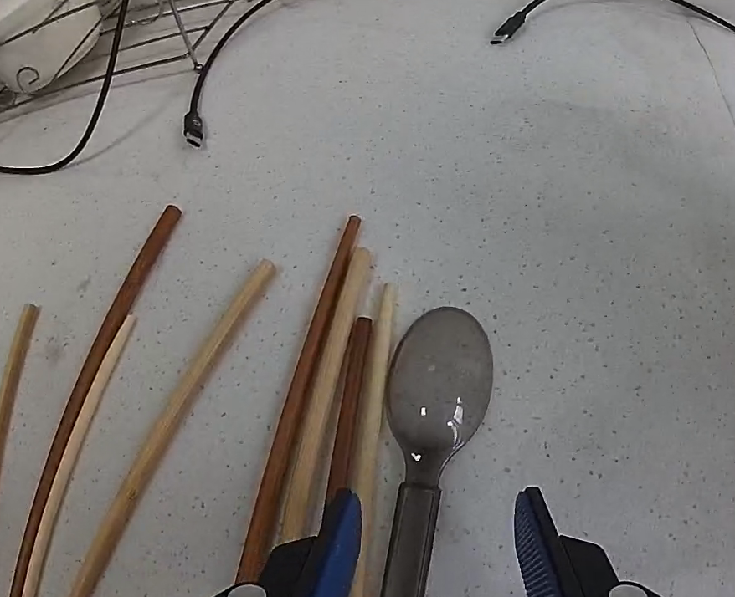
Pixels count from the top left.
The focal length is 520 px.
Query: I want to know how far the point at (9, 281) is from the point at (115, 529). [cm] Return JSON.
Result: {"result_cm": 15.2}
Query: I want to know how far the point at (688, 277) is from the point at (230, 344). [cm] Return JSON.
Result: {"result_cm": 16.6}
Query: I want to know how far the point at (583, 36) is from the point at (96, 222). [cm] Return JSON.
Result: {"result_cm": 26.9}
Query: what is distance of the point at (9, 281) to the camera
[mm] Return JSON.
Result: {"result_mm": 220}
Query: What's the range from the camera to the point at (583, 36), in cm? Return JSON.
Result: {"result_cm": 24.3}
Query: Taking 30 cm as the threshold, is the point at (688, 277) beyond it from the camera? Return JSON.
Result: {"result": false}
